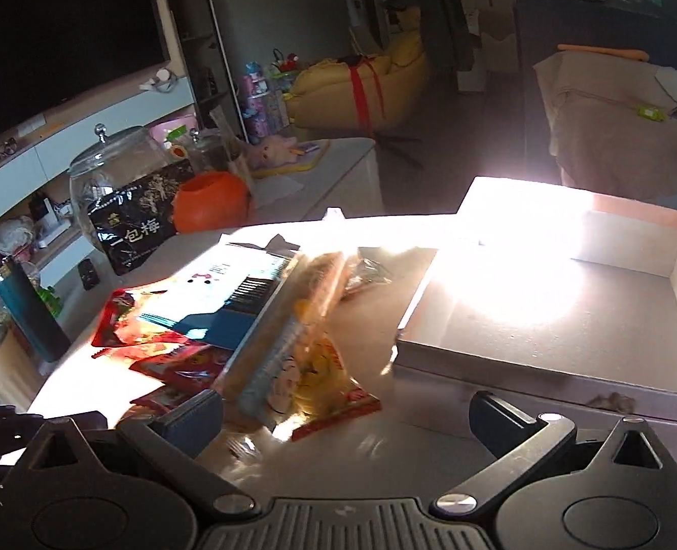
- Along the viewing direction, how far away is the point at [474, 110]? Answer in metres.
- It's 2.72 metres away.
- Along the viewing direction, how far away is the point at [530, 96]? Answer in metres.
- It's 1.45 metres away.
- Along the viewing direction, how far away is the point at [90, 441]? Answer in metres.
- It's 0.07 metres away.
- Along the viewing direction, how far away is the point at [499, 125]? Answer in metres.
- It's 2.30 metres away.
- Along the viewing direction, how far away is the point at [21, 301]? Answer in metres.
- It's 0.45 metres away.
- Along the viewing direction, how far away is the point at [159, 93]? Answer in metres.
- It's 1.93 metres away.
